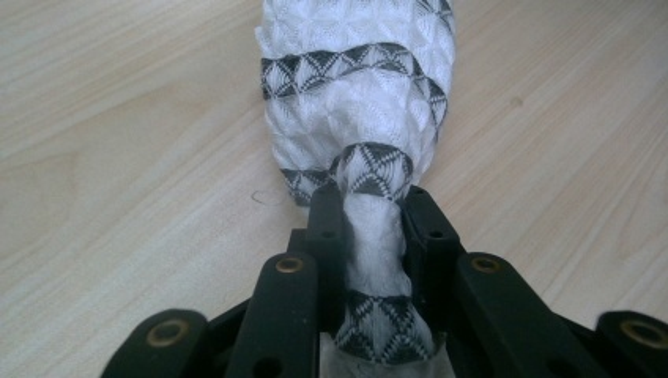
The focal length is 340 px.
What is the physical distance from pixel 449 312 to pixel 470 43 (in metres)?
0.15

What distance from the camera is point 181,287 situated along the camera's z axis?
127 millimetres

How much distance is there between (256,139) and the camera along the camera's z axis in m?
0.15

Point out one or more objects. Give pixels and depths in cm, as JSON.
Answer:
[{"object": "rolled white-and-black cloth", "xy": [358, 101], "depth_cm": 8.7}]

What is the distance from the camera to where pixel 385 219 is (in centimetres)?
8.5

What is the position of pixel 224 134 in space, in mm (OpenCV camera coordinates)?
(-47, -23, 146)

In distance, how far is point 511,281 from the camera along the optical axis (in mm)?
66

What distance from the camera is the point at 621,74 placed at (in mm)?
180

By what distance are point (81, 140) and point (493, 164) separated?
0.18m

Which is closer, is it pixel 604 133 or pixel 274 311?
pixel 274 311

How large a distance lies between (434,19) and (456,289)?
2.90 inches

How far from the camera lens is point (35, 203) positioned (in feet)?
0.42

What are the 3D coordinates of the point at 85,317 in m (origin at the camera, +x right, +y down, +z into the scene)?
(-0.088, 0.045, 0.120)

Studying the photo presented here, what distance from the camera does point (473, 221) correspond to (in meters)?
0.15

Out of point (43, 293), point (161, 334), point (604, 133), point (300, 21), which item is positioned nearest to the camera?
point (161, 334)

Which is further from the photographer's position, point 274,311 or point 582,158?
point 582,158

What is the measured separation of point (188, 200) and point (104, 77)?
0.07m

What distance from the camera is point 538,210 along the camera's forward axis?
0.499 feet
